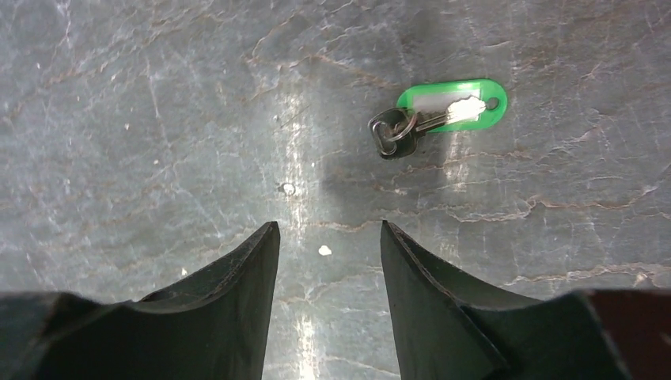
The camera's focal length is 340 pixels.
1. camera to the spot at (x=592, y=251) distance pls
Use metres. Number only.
0.165
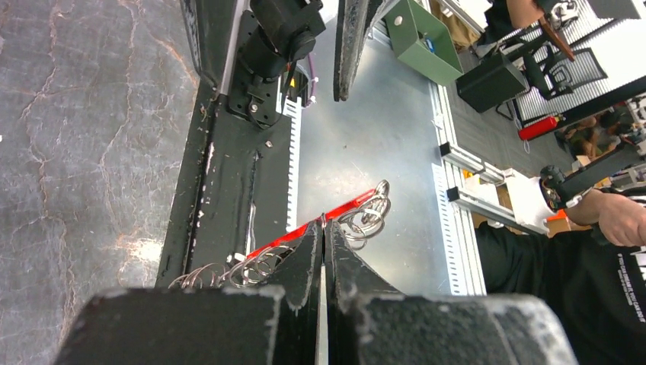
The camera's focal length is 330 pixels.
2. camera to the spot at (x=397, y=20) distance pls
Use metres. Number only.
0.777
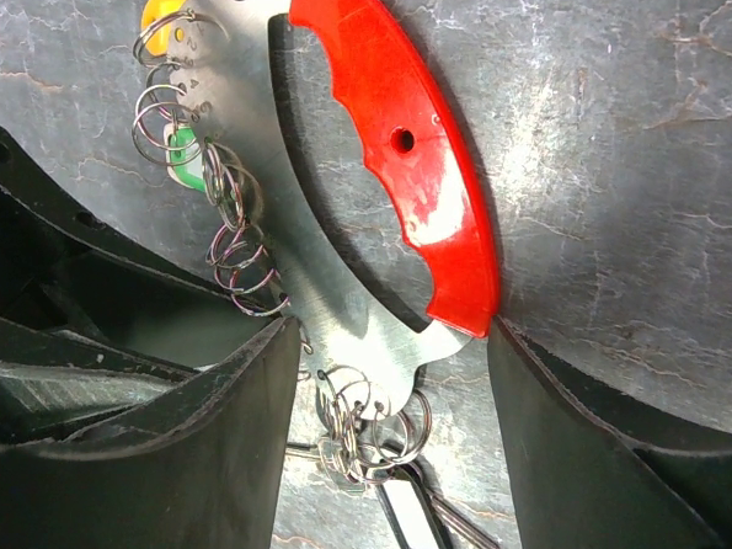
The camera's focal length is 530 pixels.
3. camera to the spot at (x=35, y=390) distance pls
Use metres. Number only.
0.154
